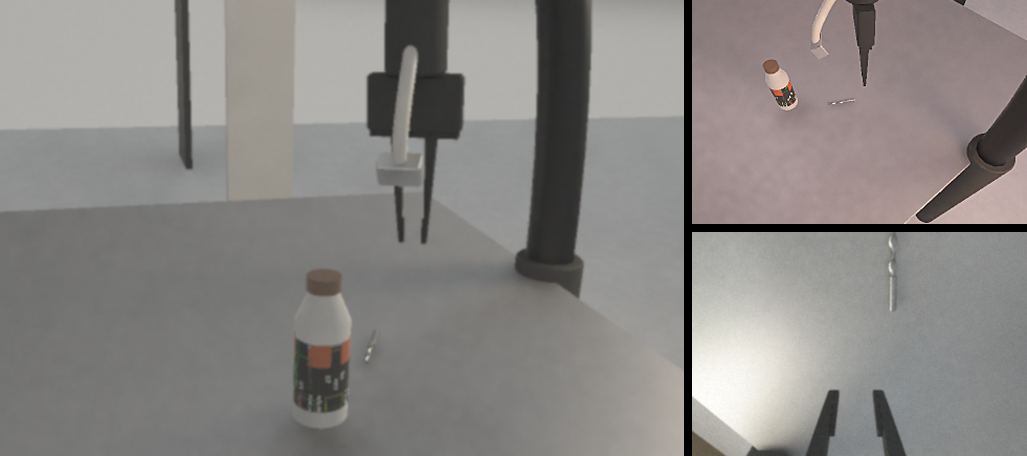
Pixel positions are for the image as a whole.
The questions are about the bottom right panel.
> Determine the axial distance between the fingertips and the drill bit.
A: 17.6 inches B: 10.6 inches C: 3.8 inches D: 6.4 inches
C
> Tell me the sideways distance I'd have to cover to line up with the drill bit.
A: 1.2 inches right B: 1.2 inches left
A
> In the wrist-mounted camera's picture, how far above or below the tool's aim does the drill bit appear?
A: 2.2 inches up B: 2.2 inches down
A
